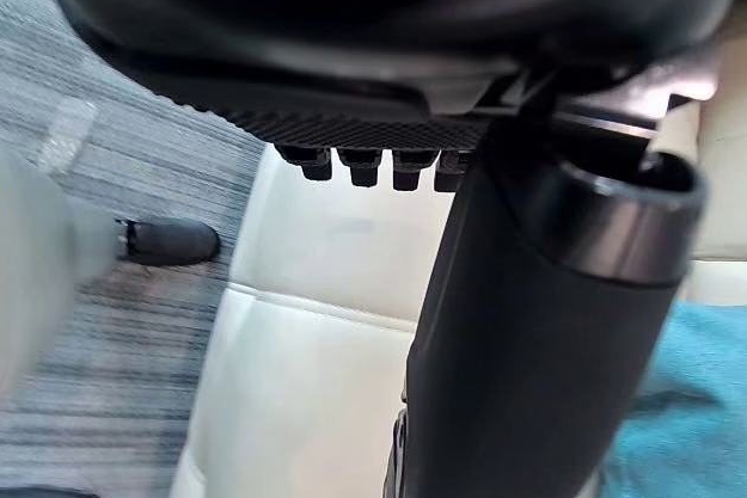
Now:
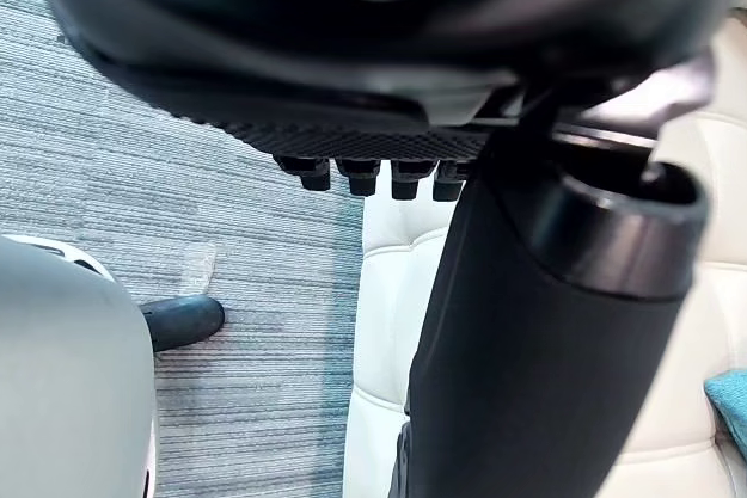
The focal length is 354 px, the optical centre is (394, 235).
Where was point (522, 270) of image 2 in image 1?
on the gripper
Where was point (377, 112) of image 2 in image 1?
on the gripper
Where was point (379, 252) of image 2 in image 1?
hidden
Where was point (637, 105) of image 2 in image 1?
moved
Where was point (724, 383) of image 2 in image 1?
hidden
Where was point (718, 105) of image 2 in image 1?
hidden
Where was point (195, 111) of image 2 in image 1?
on the gripper
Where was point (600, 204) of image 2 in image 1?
moved
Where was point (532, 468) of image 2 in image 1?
on the gripper
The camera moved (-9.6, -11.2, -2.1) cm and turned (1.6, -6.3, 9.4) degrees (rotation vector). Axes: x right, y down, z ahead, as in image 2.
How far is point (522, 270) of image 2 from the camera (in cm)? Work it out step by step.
Match in image 1: it moves with the camera, so can't triangulate
Estimated depth ≈ 5.2 cm
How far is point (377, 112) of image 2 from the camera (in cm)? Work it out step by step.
Match in image 1: it moves with the camera, so can't triangulate
Estimated depth ≈ 5.3 cm
